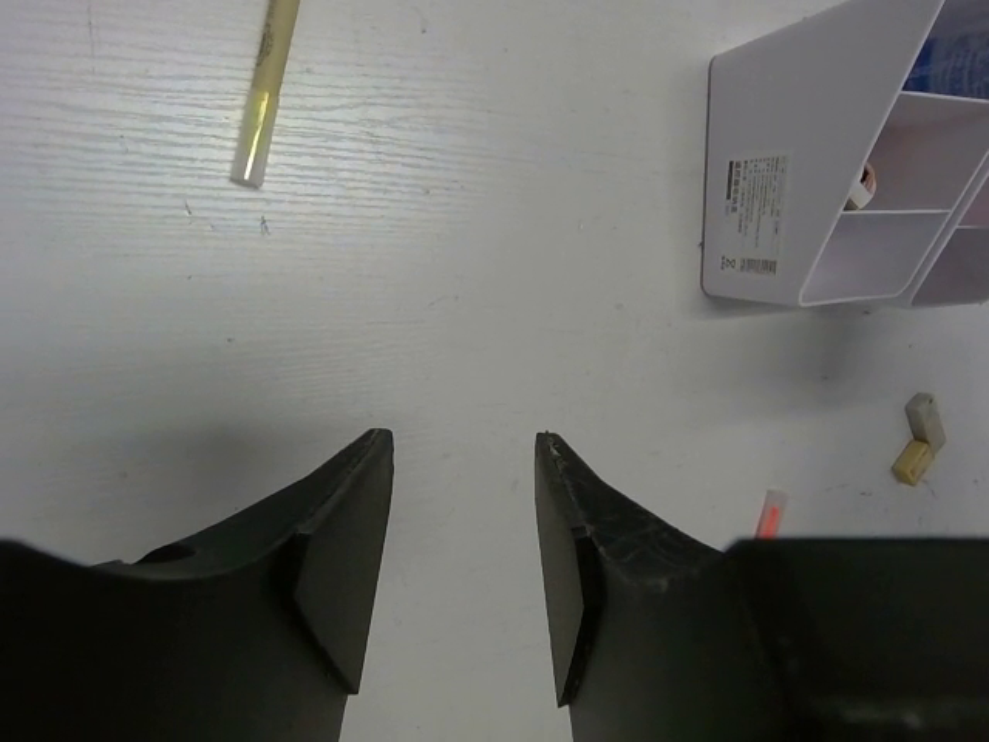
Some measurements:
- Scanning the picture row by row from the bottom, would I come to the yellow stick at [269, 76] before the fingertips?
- No.
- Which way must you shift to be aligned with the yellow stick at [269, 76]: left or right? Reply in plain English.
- Measured against the claw, the yellow stick at [269, 76] lies left.
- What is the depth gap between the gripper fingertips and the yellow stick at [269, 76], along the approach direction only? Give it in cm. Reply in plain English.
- Counting only the direction the gripper points, the yellow stick at [269, 76] is ahead of the jaw tips by 18.2 centimeters.
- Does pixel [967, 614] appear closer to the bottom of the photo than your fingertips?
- Yes.
